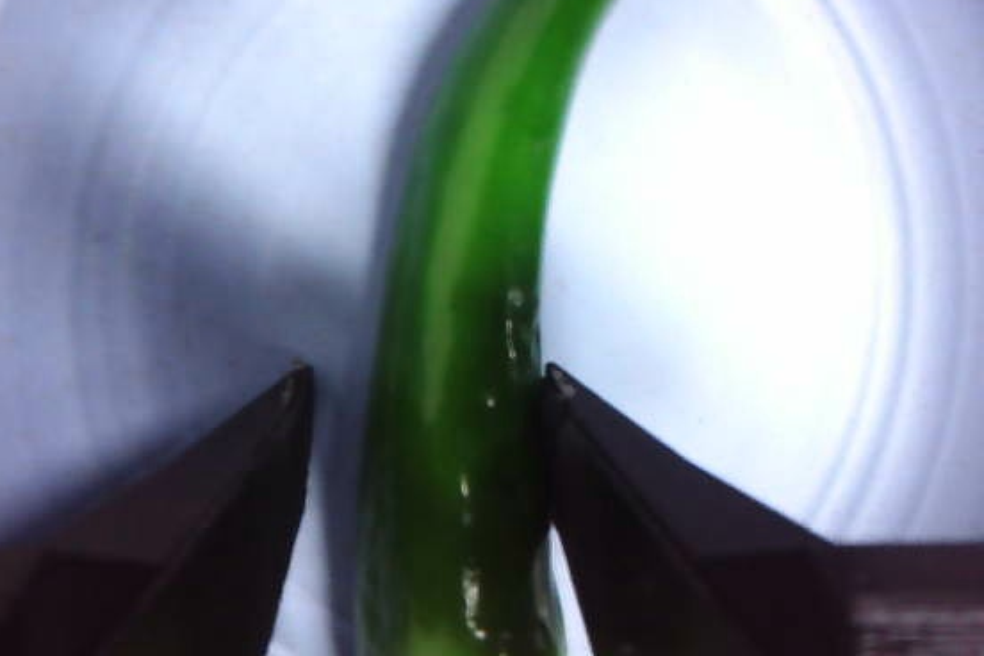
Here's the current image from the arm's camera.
**how much do we shift the wrist sideways to center the fingers on the green pepper
Answer in a sentence.**
Seen from the wrist camera, the green pepper is offset from the fingertips by 0.4 cm right.

**In the tool frame, what's the up-or-down component of the offset to the green pepper from the tool axis? Answer in a sentence.**
The gripper's vertical error to the green pepper, expressed in its own frame, is 1.3 cm down.

